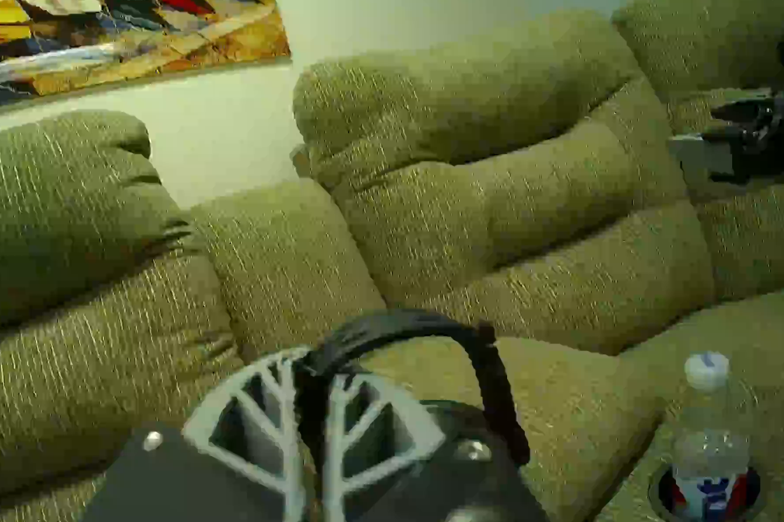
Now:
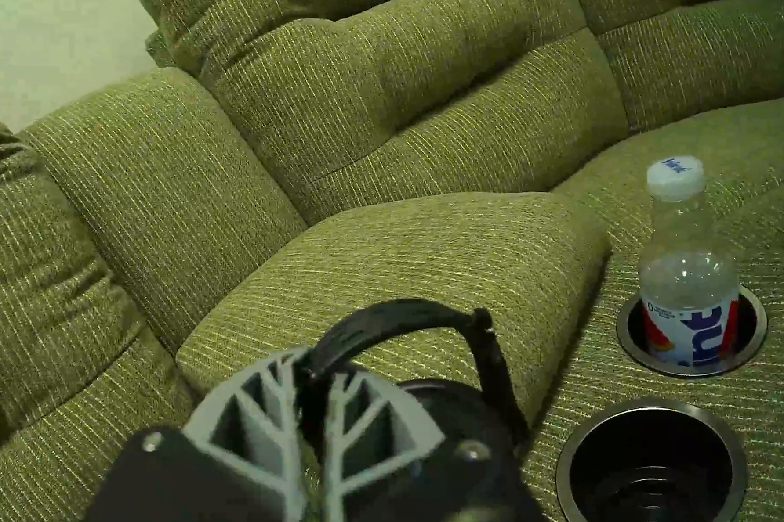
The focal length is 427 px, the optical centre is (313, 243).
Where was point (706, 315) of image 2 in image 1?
[715, 482]
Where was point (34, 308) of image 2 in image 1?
[179, 361]
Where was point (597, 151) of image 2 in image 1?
[682, 315]
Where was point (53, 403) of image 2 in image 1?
hidden
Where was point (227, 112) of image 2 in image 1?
[351, 228]
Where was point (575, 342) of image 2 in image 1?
[611, 490]
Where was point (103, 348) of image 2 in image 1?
hidden
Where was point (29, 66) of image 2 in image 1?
[193, 153]
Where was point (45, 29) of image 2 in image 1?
[212, 126]
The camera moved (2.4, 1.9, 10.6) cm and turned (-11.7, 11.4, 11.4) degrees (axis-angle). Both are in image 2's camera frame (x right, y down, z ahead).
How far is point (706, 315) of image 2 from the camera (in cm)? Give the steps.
Match in image 1: (715, 482)
Lens distortion: too large to triangulate
Depth: about 23.5 cm
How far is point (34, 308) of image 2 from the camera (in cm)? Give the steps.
Match in image 1: (179, 361)
Lens distortion: too large to triangulate
Depth: about 38.0 cm
